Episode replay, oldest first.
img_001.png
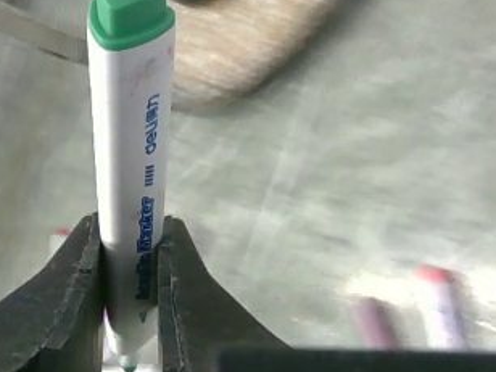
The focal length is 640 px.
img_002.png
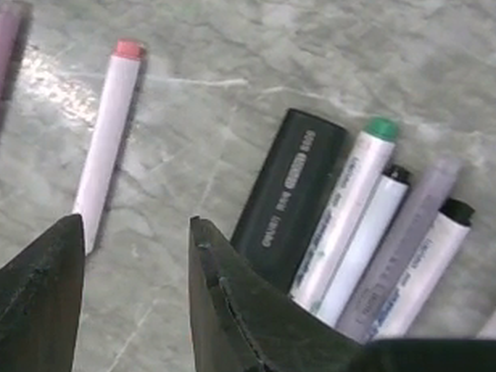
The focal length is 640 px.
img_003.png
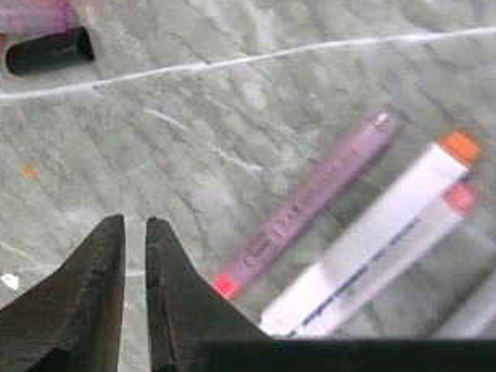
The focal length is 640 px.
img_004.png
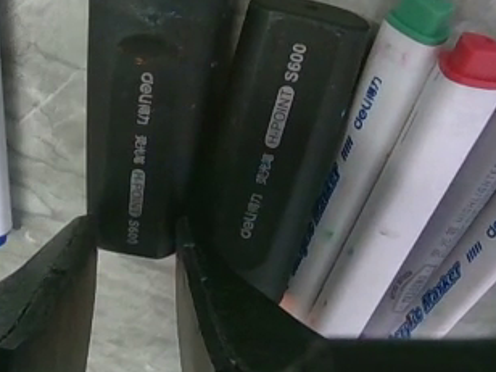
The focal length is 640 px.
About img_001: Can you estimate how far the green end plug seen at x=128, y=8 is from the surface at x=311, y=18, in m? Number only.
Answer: 0.290
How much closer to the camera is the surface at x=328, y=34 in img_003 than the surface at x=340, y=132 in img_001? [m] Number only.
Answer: 0.148
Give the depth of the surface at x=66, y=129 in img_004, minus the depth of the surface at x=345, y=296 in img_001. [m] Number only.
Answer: -0.176
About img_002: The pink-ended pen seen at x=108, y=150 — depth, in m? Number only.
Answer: 0.265
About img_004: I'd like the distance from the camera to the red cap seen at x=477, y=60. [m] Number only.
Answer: 0.119
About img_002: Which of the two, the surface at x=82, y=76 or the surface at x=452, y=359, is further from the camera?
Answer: surface at x=82, y=76
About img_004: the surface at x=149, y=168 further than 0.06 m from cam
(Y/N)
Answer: Y
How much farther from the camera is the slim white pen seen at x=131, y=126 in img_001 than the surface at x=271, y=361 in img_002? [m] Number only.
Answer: 0.029
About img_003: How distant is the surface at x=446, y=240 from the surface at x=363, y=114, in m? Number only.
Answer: 0.051
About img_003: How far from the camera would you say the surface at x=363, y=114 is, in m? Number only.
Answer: 0.210
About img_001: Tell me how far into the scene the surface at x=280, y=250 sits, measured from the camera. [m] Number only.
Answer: 0.363
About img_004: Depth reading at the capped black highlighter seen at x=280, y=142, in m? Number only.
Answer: 0.136
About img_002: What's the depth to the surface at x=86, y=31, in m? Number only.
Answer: 0.261
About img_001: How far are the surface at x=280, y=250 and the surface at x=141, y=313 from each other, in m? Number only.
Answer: 0.229
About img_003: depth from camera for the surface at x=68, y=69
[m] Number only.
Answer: 0.223
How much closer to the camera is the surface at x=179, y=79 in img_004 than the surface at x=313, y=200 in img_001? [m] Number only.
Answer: 0.229
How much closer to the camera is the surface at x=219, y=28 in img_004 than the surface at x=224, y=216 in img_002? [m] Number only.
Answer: 0.143
